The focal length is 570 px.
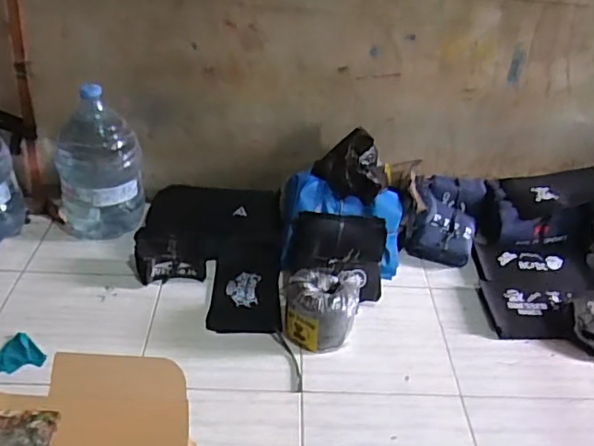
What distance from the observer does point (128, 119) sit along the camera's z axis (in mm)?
1732

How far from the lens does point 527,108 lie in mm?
1735

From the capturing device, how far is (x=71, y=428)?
1000mm

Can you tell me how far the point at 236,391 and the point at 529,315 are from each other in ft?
2.743

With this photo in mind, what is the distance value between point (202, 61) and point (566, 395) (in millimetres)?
1318

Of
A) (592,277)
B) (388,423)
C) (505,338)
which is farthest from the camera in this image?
(592,277)

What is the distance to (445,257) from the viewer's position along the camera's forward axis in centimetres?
172.6

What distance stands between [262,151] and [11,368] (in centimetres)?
92.6

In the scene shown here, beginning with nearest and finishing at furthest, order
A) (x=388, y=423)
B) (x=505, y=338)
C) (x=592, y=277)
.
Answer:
1. (x=388, y=423)
2. (x=505, y=338)
3. (x=592, y=277)

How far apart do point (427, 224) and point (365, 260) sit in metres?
0.285

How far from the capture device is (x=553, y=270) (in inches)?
67.81

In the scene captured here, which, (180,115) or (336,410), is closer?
(336,410)

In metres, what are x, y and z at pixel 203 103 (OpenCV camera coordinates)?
(-0.278, -0.358, 1.729)

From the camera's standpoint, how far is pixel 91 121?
161.3 centimetres

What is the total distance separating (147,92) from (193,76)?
0.149 m

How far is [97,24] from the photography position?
5.143 ft

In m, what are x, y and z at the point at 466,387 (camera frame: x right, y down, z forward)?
(0.419, 0.406, 1.400)

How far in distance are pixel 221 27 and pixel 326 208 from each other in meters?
0.594

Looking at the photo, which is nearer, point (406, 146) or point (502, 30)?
point (502, 30)

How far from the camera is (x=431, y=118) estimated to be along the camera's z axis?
5.711 ft

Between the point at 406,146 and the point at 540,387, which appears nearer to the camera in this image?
the point at 540,387

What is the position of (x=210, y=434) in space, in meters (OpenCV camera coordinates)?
(-0.181, 0.442, 1.205)

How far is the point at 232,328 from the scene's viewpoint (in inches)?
59.87
